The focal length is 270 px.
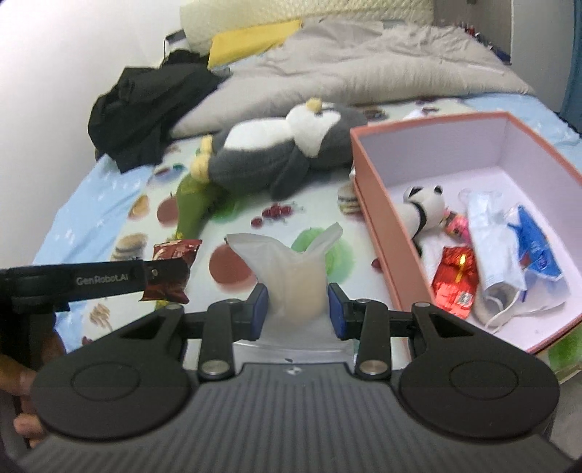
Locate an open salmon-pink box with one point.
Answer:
[375,204]

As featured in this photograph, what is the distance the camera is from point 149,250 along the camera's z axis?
45.1 cm

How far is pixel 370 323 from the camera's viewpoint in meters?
0.080

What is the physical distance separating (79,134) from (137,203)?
1.143m

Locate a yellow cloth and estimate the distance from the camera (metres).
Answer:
(251, 40), 1.424 metres

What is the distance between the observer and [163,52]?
5.275ft

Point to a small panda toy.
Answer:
[422, 207]

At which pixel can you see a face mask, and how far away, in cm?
(491,251), 24.8 cm

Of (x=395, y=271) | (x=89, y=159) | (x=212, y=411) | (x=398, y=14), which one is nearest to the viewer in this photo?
(x=212, y=411)

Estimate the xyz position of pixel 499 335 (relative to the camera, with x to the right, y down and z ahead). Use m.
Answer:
(0.234, 0.127, 0.224)

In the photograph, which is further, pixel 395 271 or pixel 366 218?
pixel 366 218

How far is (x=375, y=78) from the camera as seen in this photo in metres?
0.597

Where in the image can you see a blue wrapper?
(535, 244)

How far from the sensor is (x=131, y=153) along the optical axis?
2.227ft

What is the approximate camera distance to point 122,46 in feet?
4.457

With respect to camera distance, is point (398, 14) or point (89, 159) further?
point (398, 14)

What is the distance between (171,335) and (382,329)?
0.062 m

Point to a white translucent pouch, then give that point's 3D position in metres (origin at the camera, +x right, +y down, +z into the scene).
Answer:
(291, 273), at (-0.002, 0.025, 0.139)

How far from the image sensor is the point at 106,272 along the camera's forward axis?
0.380 ft

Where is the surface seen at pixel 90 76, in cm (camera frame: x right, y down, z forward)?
(-130.3, -93.9, 114.6)

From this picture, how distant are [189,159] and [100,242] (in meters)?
0.302

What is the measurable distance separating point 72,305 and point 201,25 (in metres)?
1.965

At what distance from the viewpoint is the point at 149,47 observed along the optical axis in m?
1.592
